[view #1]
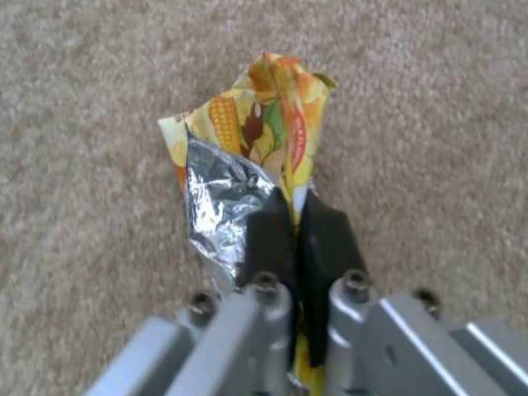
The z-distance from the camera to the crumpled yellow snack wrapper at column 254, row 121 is 130 millimeters.
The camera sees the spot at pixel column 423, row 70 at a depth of 138 millimeters.
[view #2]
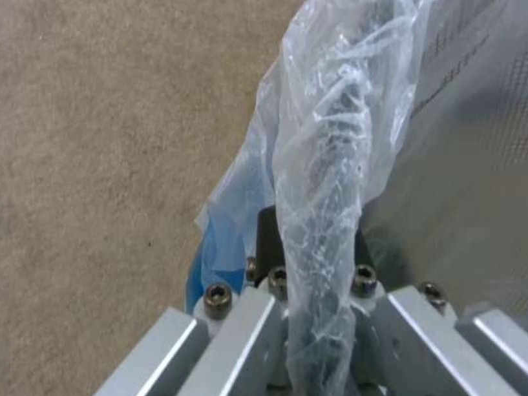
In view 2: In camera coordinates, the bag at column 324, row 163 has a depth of 97 millimeters.
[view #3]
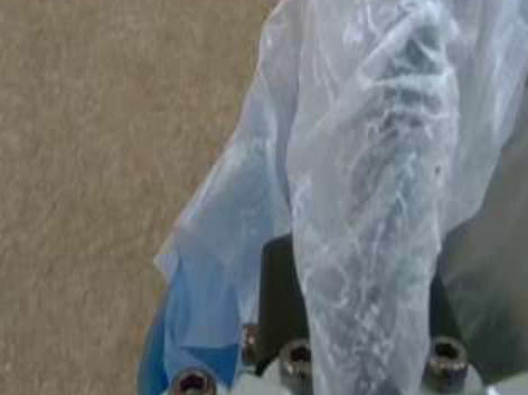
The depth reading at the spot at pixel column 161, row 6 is 477 millimeters.
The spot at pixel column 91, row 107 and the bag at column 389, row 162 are 376 millimeters apart.
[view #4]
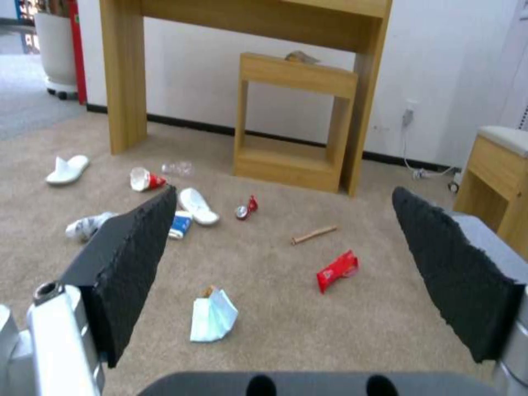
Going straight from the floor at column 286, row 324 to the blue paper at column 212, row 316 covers 209 millimeters.
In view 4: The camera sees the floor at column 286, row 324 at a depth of 737 millimeters.
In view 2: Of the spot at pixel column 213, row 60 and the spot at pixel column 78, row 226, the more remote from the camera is the spot at pixel column 213, row 60.
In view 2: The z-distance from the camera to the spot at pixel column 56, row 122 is 434 millimeters.
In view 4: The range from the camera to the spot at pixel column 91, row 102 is 2029 millimeters.
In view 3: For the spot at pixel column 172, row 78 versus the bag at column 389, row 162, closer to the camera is the bag at column 389, row 162.
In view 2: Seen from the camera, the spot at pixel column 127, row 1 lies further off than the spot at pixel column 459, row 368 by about 458 millimeters.
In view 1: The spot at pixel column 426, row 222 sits 123 millimeters from the camera.
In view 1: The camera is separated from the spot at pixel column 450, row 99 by 135 millimeters.
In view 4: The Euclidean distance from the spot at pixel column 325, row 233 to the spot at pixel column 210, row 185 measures 597 millimeters.
